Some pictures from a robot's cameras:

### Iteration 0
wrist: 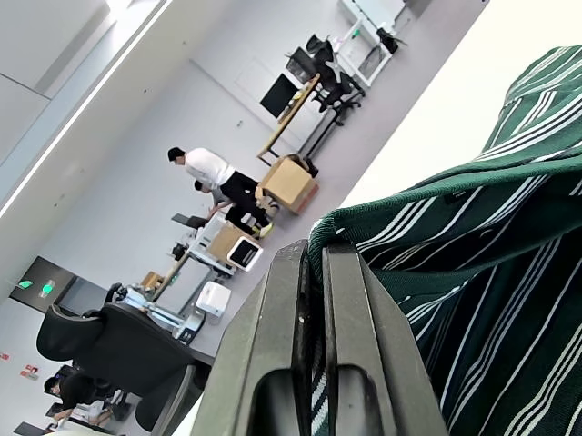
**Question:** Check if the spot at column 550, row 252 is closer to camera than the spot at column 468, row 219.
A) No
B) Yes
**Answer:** A)

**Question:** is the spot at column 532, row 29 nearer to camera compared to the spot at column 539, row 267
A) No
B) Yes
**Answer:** A)


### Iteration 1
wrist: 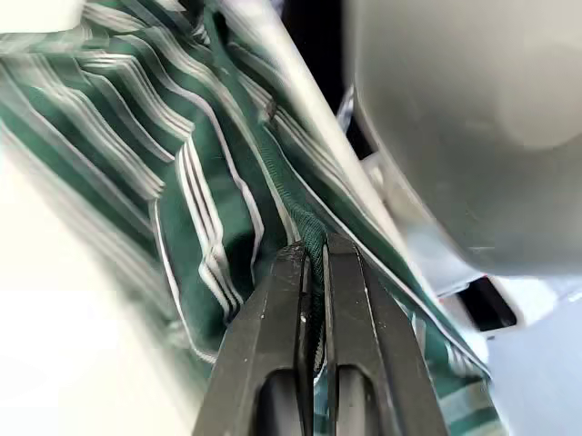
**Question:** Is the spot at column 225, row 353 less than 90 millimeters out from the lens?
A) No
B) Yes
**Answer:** B)

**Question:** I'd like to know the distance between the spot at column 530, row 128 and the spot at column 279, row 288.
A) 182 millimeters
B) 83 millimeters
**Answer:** A)

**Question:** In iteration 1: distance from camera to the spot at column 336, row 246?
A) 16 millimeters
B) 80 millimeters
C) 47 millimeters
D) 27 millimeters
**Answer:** B)


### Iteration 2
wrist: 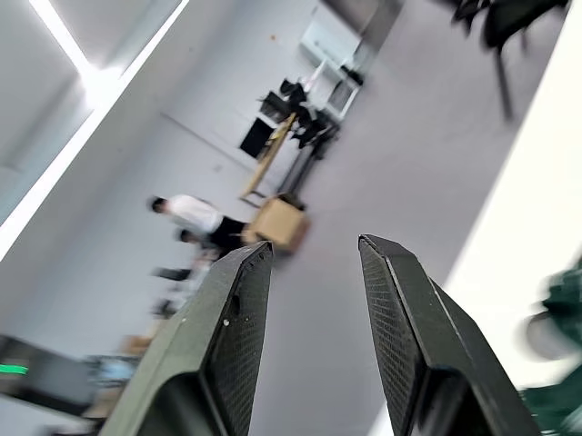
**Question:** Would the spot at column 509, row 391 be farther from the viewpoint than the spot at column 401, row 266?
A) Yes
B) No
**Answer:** B)

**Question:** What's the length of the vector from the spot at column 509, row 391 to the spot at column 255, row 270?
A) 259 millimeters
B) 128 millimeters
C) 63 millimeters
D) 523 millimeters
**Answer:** C)

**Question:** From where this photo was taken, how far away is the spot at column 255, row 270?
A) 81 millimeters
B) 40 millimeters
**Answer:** A)


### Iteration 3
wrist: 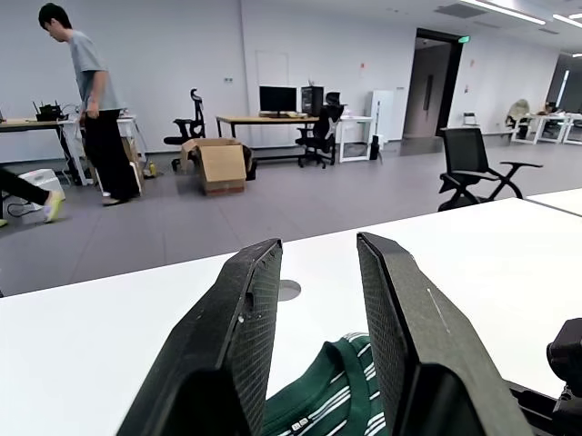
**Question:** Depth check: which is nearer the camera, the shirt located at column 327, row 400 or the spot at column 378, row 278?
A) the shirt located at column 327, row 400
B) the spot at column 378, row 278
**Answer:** B)


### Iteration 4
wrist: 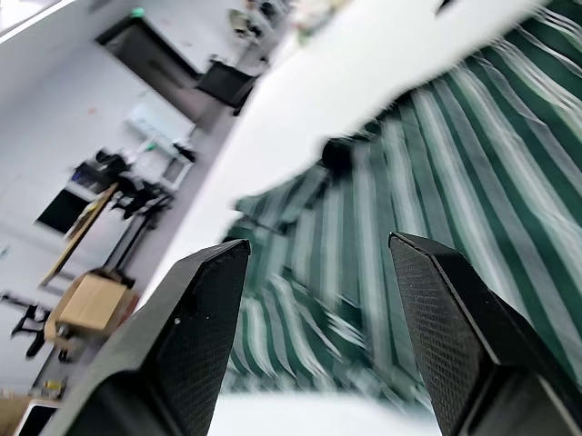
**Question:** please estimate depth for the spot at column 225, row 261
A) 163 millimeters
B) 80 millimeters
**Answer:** B)

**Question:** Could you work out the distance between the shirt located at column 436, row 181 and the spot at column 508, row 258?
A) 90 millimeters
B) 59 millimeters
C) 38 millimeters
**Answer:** A)

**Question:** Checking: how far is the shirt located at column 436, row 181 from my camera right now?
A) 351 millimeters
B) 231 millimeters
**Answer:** B)

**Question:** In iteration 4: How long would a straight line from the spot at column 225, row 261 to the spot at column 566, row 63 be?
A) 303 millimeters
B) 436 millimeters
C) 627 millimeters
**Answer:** A)


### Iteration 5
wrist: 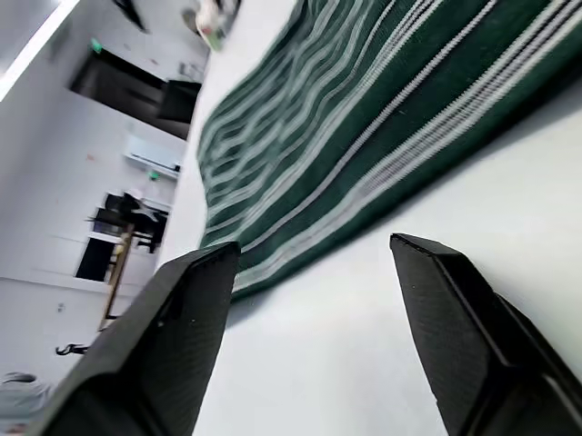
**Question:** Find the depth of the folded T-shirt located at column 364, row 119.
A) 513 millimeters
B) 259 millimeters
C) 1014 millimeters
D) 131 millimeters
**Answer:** D)

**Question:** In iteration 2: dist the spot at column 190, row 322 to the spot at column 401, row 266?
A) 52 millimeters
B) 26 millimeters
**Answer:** A)

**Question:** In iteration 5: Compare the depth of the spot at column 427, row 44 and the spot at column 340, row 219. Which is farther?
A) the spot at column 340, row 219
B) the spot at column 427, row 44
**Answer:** A)

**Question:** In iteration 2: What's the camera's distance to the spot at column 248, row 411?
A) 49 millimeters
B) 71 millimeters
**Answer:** B)

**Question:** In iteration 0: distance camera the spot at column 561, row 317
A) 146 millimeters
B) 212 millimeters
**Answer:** A)

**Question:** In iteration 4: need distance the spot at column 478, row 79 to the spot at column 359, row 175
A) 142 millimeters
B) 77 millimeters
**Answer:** A)

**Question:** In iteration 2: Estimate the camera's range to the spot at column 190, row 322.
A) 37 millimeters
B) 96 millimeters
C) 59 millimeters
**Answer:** C)

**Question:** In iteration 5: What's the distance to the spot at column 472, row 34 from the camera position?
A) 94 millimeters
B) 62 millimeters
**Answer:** A)

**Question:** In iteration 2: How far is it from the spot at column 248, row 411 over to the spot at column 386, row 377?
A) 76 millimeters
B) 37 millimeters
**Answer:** B)

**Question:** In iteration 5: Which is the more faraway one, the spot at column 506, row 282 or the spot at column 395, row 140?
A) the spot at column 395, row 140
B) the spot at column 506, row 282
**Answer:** A)

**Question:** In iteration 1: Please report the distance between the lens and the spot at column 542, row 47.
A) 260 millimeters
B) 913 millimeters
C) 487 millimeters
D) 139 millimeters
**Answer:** D)

